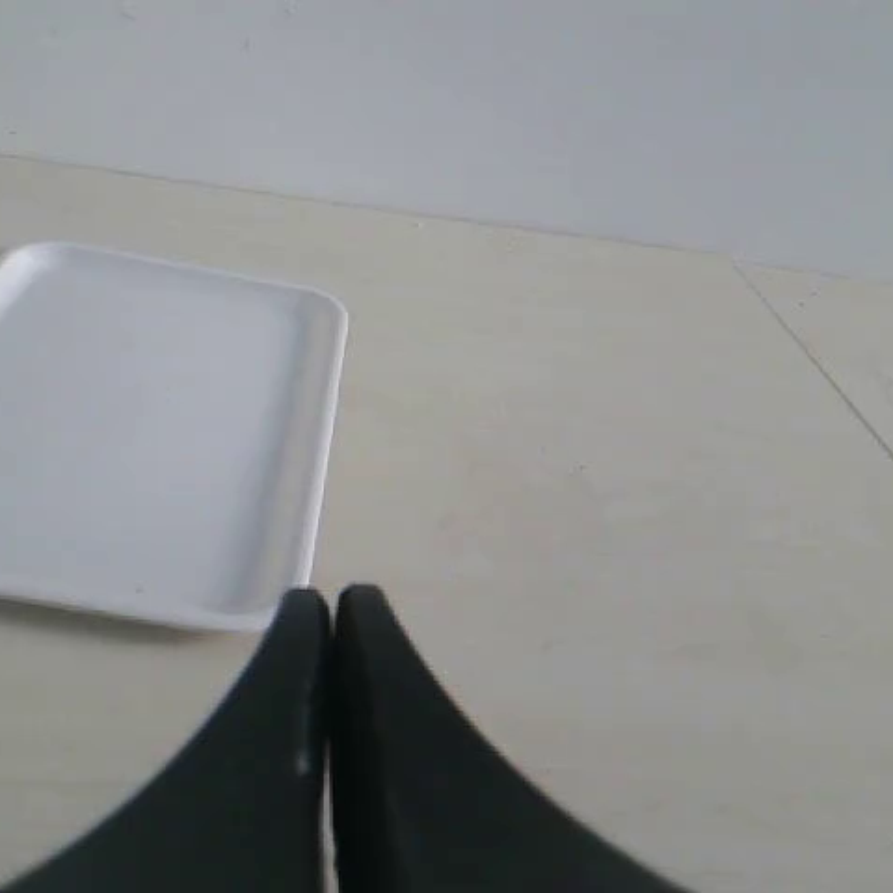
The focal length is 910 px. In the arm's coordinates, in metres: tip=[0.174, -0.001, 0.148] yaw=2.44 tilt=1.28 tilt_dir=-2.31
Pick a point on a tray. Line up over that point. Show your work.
Tray: at (86, 428)
Spot straight below the gripper: below the image
Gap right in the image ≈ -0.089 m
Gap up in the image ≈ 0.249 m
Image right, in the arm's axes = (cos(yaw), sin(yaw)) = (cos(2.44), sin(2.44)) = (-0.764, 0.645)
Image up, in the arm's axes = (-sin(yaw), cos(yaw)) = (-0.645, -0.764)
Move = gap right × image right + gap up × image up = -0.089 × (-0.764, 0.645) + 0.249 × (-0.645, -0.764) = (-0.093, -0.248) m
Target = tip + move = (0.174, -0.001) + (-0.093, -0.248) = (0.081, -0.249) m
Distance to move = √((-0.093)² + (-0.248)²) = 0.265 m
Lined up before moving (within 0.02 m)? 0.265 ≥ 0.02, so no
